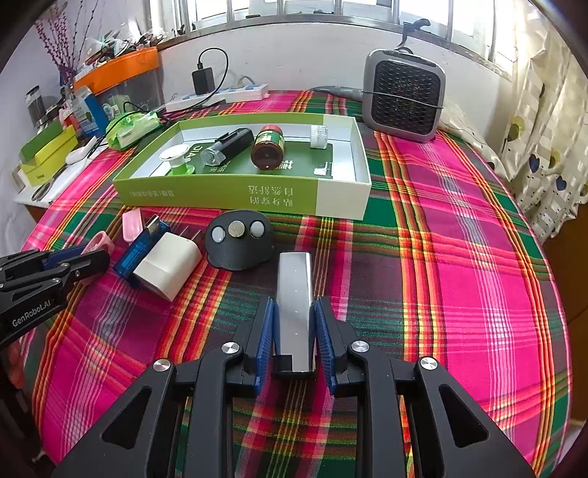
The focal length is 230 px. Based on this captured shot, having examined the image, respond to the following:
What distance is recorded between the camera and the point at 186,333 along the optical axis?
0.381 feet

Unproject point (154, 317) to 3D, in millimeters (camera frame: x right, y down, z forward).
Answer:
(-91, 51, 121)

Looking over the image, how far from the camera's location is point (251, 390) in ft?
0.207

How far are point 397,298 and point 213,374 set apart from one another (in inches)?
4.51

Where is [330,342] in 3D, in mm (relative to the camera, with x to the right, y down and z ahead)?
(14, 40, 81)

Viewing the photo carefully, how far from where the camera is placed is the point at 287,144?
0.257m

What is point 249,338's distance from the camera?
0.083m

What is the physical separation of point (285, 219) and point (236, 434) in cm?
14.8

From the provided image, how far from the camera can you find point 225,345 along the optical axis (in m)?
0.077

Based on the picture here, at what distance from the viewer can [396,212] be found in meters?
0.180

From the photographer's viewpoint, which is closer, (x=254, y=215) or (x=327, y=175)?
(x=254, y=215)

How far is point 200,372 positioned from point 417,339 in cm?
11.6

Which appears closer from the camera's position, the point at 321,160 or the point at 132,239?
the point at 132,239

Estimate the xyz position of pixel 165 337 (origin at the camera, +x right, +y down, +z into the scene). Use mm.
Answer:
(-78, 60, 113)

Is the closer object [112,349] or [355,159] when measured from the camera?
[112,349]

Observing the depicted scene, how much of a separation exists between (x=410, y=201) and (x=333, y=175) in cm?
7.9

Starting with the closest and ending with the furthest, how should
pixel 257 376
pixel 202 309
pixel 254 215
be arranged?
1. pixel 257 376
2. pixel 202 309
3. pixel 254 215

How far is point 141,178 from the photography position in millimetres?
165

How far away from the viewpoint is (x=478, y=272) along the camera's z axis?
5.39 inches

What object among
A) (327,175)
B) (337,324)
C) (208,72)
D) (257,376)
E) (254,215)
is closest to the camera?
(257,376)

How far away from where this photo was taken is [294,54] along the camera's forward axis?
0.430m

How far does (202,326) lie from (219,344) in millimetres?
16

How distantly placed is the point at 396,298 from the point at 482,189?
8.89 inches
